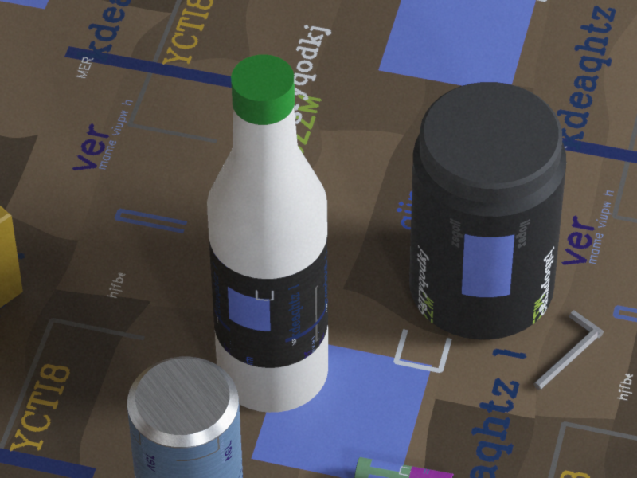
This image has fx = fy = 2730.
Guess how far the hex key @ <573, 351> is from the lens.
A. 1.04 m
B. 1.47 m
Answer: B. 1.47 m
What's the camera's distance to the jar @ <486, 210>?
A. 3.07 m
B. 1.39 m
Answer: B. 1.39 m
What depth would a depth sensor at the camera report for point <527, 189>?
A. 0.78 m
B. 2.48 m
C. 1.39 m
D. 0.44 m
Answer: C. 1.39 m
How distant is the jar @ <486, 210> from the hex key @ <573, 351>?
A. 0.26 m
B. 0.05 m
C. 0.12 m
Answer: C. 0.12 m
